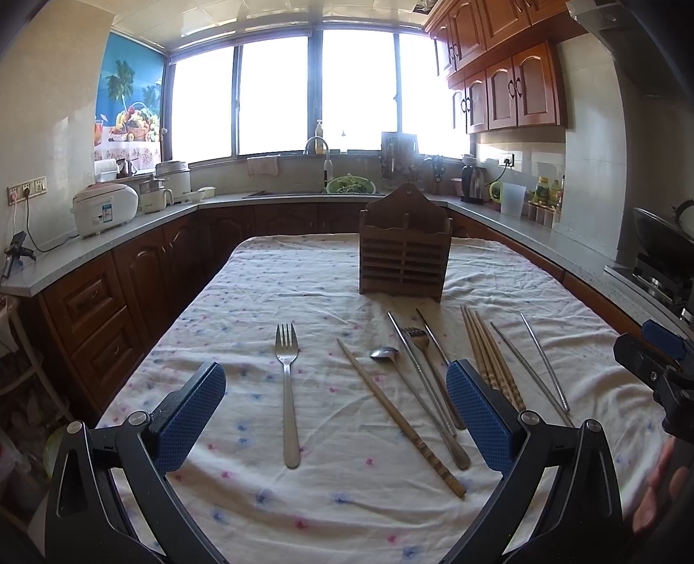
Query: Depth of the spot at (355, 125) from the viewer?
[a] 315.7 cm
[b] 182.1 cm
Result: [b] 182.1 cm
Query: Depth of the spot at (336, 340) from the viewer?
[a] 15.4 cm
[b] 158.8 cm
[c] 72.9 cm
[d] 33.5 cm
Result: [d] 33.5 cm
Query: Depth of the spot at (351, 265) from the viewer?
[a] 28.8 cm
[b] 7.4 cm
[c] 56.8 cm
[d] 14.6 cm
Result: [c] 56.8 cm
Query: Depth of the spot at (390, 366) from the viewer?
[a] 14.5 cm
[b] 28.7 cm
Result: [b] 28.7 cm
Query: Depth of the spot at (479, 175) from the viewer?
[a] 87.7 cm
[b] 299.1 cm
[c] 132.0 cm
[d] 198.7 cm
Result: [c] 132.0 cm
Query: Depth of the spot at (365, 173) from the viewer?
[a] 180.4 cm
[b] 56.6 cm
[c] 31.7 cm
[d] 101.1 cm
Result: [a] 180.4 cm
